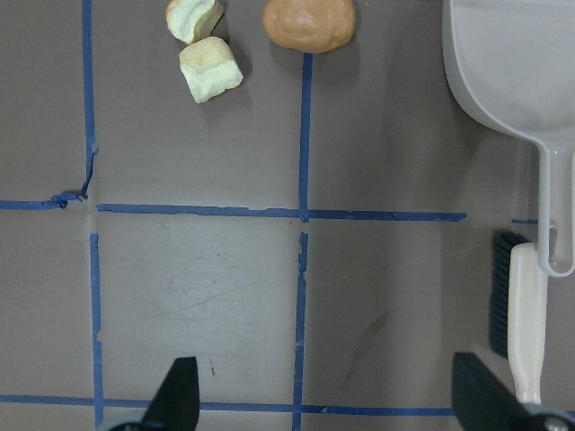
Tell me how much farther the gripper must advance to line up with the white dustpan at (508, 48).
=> Estimated 0.317 metres.
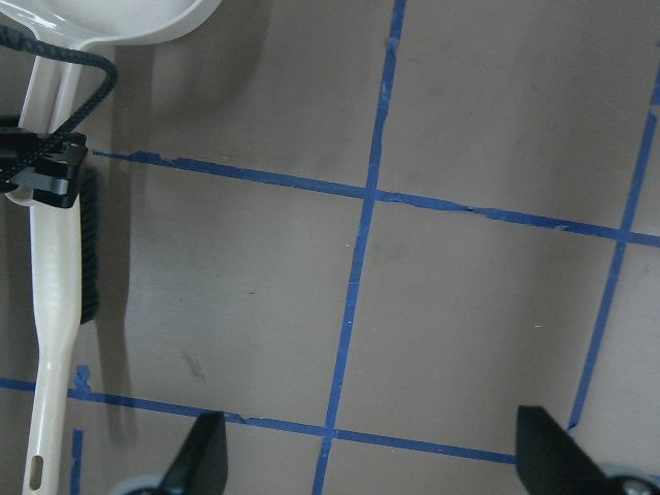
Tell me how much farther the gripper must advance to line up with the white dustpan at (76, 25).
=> Estimated 0.247 metres.
